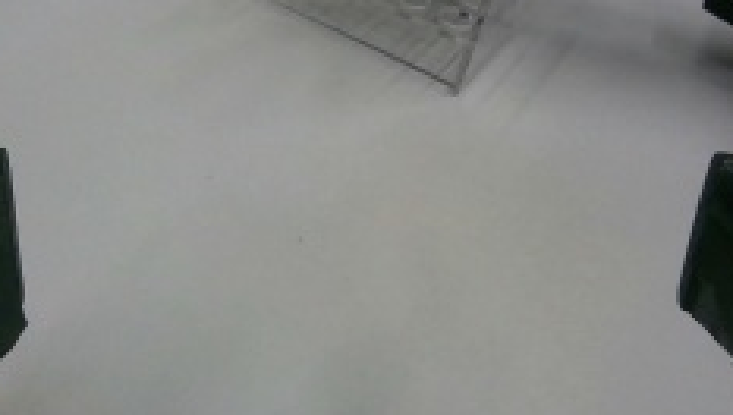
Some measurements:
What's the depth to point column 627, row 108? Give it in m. Point column 627, row 108 sits about 0.369 m away.
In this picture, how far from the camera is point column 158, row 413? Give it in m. Estimated at 0.209 m.
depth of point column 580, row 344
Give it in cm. I'd say 26.1 cm.
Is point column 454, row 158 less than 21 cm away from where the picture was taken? no
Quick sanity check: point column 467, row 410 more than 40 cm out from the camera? no
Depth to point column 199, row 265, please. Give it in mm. Somewhere near 248 mm.
